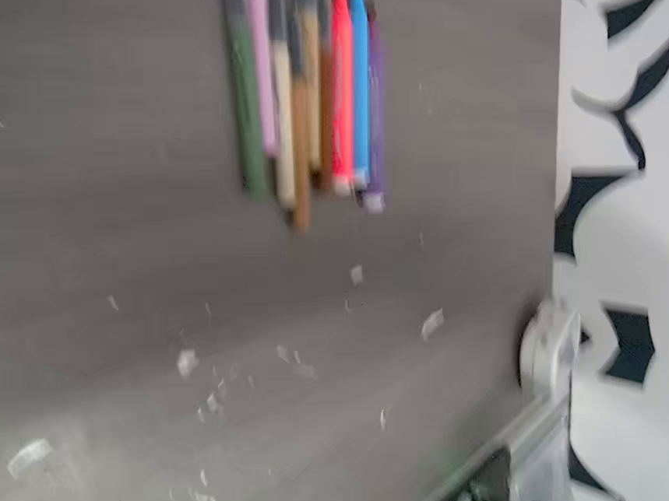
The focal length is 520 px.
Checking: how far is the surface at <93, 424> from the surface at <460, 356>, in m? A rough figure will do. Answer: I'd say 0.33 m.
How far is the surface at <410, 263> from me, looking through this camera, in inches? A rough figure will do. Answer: Approximately 16 in.
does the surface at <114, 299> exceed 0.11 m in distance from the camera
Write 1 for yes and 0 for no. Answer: 1
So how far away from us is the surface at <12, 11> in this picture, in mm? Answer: Estimated at 209 mm.
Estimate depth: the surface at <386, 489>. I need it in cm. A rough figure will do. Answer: I'd say 41 cm.
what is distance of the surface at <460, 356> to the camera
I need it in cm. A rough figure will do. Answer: I'd say 48 cm.
